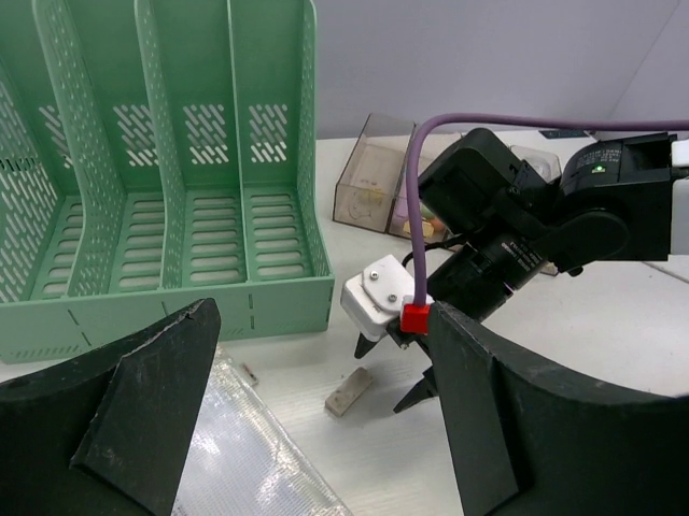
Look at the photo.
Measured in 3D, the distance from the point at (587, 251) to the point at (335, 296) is 29 cm.
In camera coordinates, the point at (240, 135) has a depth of 56 cm.
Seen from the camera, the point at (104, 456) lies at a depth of 8 cm.
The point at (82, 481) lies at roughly 7 cm from the camera.
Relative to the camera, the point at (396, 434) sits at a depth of 40 cm.
